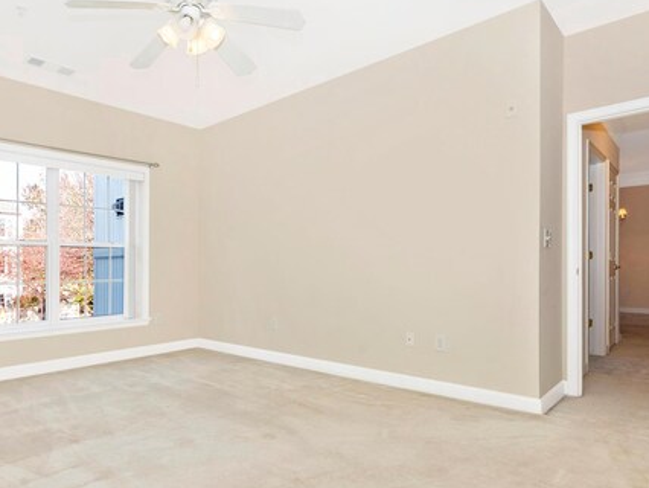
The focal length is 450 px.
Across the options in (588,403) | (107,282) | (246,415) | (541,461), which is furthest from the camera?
(107,282)

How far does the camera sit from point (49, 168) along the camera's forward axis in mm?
4265

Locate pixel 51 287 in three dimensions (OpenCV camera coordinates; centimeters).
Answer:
(-281, 44, 423)

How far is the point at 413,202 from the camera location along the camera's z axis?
3.90 metres

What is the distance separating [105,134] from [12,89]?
96 cm

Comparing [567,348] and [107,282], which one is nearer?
[567,348]

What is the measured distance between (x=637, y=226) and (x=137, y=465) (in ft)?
34.6

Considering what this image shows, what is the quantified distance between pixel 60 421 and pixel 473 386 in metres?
3.01

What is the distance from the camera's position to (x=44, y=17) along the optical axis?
3097mm

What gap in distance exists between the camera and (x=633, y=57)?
11.8 ft

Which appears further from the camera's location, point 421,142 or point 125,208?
point 125,208

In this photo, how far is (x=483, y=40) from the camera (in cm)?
361

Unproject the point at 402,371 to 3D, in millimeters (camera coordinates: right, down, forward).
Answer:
(647, 1093, 3860)

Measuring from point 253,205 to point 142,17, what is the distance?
92.5 inches

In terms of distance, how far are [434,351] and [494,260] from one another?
86 cm

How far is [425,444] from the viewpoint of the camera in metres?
2.64

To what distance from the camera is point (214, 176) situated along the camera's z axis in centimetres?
555

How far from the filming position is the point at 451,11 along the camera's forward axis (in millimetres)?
3437

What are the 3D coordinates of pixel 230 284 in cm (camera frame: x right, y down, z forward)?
(-115, 50, 529)

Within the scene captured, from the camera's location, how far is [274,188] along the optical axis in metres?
4.92

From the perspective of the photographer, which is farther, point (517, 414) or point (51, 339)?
point (51, 339)

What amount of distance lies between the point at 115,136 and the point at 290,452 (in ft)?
13.0

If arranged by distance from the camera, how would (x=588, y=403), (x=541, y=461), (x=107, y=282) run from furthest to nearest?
1. (x=107, y=282)
2. (x=588, y=403)
3. (x=541, y=461)
